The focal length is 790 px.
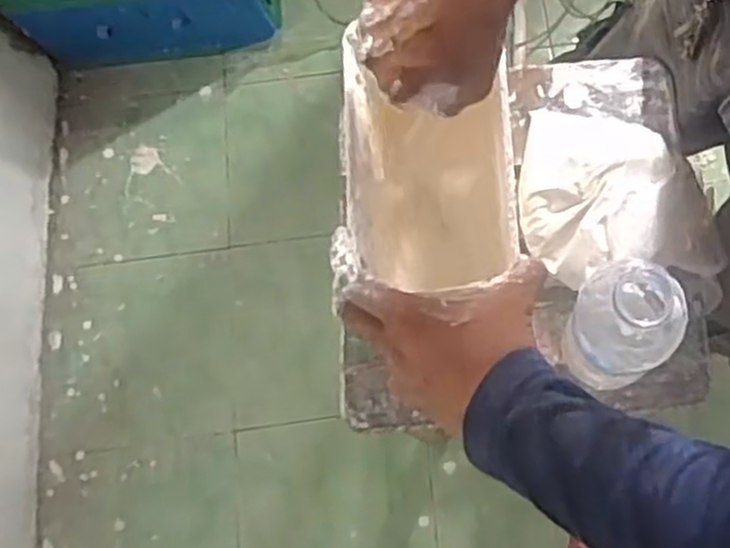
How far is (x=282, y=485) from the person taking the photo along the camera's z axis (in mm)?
1352

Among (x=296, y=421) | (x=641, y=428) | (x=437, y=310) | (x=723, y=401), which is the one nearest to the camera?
(x=641, y=428)

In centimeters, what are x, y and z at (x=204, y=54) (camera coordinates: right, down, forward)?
(-28.5, -40.3, 148.7)

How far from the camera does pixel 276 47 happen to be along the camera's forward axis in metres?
1.483

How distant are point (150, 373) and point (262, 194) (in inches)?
13.28

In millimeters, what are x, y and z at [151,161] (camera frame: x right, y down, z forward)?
(-362, -203, 1467)

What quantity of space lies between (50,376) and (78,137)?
0.405 meters

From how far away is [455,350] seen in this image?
485 millimetres

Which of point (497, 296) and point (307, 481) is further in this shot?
point (307, 481)

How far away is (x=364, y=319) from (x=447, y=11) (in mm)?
194

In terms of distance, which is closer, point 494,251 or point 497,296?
point 497,296

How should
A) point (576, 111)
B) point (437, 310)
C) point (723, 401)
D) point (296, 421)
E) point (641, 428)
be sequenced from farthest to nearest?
point (296, 421) > point (723, 401) > point (576, 111) > point (437, 310) > point (641, 428)

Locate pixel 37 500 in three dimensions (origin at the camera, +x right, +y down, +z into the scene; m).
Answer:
(-0.485, 0.333, 1.399)

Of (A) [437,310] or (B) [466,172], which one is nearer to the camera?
(A) [437,310]

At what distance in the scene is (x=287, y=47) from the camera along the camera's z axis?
4.860 ft

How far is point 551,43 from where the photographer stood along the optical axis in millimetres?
1407

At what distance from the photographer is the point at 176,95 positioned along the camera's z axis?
1.495 meters

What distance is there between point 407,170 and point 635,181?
18.5 centimetres

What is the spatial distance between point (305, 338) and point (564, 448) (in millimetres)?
1000

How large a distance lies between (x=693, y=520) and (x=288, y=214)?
3.675ft

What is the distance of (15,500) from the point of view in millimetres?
1375

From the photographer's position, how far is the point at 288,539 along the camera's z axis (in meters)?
1.334

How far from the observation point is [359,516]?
4.371ft
